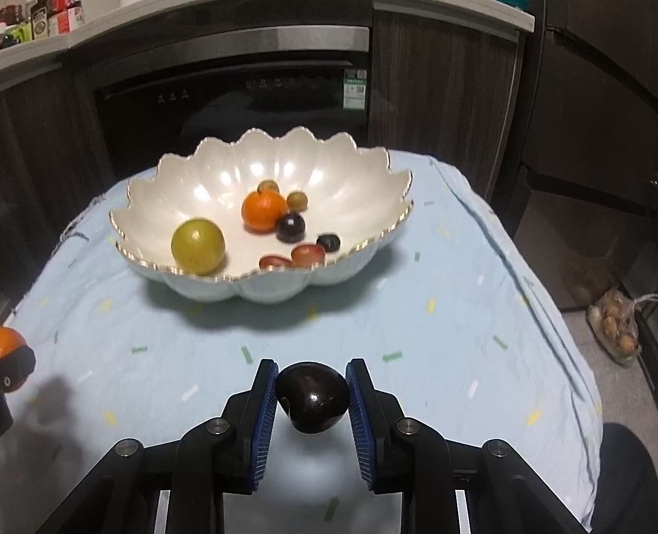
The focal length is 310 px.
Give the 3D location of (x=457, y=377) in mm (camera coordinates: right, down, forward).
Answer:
(90, 75, 191)

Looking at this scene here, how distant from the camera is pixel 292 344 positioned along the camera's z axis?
0.213 m

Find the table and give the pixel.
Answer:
(482, 340)

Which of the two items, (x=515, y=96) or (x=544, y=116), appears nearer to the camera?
(x=544, y=116)

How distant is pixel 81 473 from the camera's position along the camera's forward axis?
0.116 meters

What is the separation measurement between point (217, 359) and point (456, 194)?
34.2 cm

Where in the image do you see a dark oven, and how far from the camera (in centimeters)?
(231, 95), 51.0 centimeters

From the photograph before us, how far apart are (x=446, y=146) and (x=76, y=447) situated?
74.1cm

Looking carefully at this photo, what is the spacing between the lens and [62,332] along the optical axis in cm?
20.0

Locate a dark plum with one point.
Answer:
[311,398]

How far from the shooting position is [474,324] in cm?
22.6

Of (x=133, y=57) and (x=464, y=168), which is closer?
(x=133, y=57)

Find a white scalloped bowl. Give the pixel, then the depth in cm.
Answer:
[357,180], 33.7 cm

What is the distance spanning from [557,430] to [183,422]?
25.6cm

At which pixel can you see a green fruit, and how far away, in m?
(198, 246), 0.232 m

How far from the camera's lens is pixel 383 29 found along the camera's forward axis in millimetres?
435

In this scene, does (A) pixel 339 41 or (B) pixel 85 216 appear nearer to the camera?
(B) pixel 85 216

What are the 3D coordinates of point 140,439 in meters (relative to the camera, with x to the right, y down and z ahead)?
(-0.119, 0.108, 0.147)

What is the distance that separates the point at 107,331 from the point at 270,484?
18.4 centimetres

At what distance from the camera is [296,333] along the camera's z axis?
22.1 cm

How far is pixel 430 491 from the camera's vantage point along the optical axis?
0.049m

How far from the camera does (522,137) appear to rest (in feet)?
1.764
